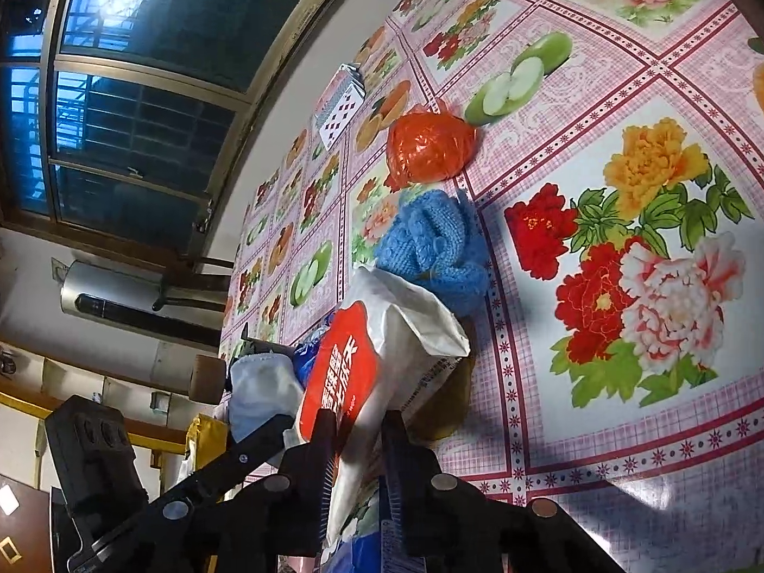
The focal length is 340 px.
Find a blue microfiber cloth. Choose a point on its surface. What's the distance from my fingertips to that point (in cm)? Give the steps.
Where the fingertips would meet: at (358, 424), depth ≈ 12.9 cm
Blue microfiber cloth: at (435, 246), depth ≈ 11.9 cm
Ahead = object depth − fingertip depth = 11.9 − 12.9 = -1.0 cm
Right of the fingertips ≈ 2.8 cm
Down from the fingertips ≈ -6.8 cm
Total distance = √(ahead² + right² + down²) = √((-1.0)² + 2.8² + (-6.8)²) = 7.4 cm
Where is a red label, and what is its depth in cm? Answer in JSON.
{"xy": [341, 381], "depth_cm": 11.7}
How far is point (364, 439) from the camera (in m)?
0.109
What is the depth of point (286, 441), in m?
0.186
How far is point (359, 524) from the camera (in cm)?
11.0
